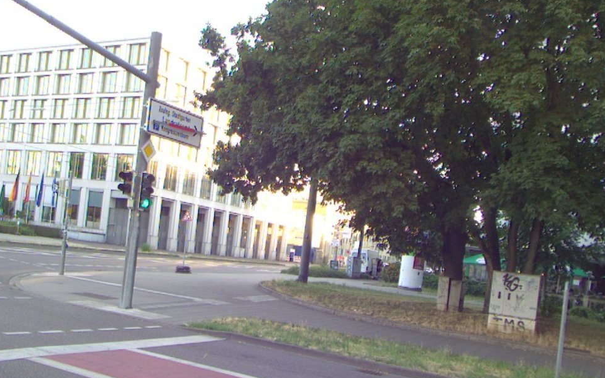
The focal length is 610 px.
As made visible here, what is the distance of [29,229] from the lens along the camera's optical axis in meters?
60.1

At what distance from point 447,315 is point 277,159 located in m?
6.69

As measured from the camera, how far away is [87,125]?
236ft

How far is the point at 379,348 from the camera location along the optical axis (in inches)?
487

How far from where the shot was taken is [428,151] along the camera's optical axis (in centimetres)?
1618

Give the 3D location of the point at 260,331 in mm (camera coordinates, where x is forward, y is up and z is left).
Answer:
(12727, -2902, 891)

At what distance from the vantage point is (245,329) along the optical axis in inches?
495

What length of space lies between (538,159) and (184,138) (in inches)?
312

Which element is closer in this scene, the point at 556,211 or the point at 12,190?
the point at 556,211

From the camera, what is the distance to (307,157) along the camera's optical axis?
621 inches

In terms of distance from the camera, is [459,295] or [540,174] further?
[459,295]

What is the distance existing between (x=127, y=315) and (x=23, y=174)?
7017 centimetres

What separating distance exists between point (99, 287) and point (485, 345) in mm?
11022

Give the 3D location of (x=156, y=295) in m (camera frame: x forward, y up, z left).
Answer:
(17.42, -2.99, 4.30)

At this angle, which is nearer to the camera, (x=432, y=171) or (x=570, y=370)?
(x=570, y=370)

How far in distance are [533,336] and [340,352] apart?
22.5ft

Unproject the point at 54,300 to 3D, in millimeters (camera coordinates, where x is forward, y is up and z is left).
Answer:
(14266, -2582, 6049)

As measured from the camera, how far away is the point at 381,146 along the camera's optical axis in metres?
14.0

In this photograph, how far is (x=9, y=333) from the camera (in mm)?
8734

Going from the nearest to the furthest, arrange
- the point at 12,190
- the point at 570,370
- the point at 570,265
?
the point at 570,370 → the point at 570,265 → the point at 12,190

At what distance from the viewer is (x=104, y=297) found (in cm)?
1600

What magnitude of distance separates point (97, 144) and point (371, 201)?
61931 mm

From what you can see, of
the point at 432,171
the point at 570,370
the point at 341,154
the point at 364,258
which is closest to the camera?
the point at 570,370
